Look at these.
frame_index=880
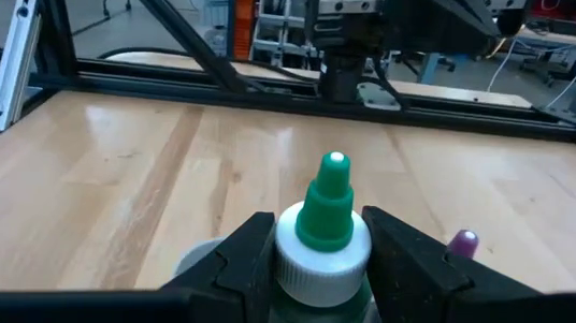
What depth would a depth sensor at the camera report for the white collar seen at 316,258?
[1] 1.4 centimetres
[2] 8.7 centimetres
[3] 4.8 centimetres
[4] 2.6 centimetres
[2] 8.7 centimetres
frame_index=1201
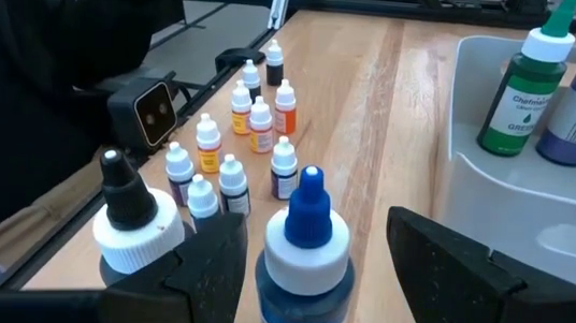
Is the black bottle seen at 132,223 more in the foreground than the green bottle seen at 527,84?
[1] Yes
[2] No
[1] Yes
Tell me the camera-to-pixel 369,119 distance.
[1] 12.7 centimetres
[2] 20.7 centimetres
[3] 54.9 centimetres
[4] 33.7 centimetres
[4] 33.7 centimetres
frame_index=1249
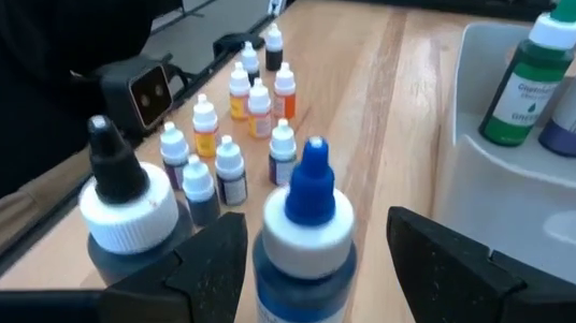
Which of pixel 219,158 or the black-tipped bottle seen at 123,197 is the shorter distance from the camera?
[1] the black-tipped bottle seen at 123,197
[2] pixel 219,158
[1] the black-tipped bottle seen at 123,197
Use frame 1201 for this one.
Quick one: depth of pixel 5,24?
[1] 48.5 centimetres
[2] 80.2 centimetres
[1] 48.5 centimetres
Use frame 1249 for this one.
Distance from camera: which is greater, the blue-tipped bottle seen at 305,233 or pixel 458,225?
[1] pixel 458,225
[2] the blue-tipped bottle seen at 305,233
[1] pixel 458,225
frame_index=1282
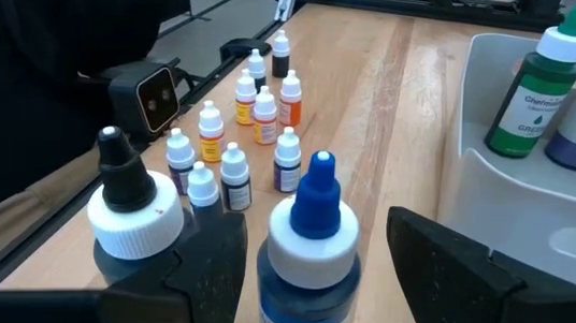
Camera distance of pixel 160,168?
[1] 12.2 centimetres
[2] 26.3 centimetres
[2] 26.3 centimetres
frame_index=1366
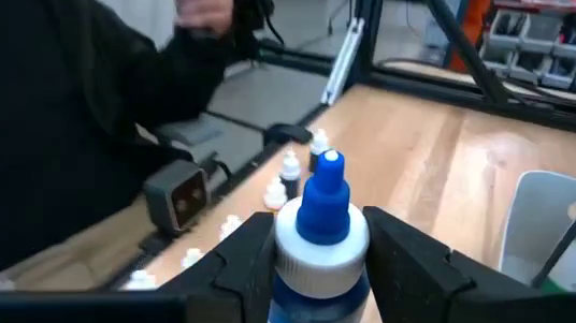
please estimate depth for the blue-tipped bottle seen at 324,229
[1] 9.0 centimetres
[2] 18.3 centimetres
[1] 9.0 centimetres
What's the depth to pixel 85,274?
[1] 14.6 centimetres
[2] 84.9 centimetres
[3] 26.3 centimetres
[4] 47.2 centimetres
[4] 47.2 centimetres
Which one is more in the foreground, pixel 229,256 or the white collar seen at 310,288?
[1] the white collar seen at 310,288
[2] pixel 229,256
[2] pixel 229,256
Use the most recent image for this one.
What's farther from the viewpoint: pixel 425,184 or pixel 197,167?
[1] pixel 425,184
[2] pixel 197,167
[1] pixel 425,184
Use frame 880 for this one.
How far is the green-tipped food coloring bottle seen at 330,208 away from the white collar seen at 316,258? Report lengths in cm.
1.4 centimetres
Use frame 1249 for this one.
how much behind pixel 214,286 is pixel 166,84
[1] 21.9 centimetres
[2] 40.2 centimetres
[1] 21.9 centimetres
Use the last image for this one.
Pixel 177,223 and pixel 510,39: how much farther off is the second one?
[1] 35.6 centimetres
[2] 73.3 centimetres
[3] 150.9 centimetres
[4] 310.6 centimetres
[3] 150.9 centimetres
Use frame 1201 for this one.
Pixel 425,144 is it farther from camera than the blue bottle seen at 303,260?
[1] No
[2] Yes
[2] Yes
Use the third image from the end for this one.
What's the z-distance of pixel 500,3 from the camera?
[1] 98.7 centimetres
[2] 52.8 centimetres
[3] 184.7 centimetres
[2] 52.8 centimetres
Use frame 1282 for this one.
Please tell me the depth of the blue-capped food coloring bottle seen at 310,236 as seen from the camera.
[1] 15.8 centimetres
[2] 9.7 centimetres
[2] 9.7 centimetres
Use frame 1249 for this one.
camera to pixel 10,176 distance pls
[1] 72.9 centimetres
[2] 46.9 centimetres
[2] 46.9 centimetres
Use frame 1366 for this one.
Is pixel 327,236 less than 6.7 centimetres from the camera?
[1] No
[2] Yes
[1] No
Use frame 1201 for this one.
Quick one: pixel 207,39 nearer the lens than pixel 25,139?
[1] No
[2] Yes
[1] No
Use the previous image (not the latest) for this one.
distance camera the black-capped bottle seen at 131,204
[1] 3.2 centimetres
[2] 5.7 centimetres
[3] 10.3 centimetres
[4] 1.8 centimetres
[3] 10.3 centimetres
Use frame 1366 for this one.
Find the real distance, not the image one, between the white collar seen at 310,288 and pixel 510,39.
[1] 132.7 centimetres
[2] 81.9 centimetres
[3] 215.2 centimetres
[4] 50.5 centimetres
[3] 215.2 centimetres
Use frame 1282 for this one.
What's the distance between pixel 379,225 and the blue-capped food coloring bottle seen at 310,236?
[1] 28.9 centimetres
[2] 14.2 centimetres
[2] 14.2 centimetres
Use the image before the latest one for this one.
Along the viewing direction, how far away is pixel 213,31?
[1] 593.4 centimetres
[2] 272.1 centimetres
[2] 272.1 centimetres
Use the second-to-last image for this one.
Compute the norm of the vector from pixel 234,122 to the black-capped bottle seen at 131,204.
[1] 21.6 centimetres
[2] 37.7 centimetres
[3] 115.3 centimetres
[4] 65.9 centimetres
[1] 21.6 centimetres
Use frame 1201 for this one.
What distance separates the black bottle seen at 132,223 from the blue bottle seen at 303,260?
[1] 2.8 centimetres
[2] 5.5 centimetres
[2] 5.5 centimetres
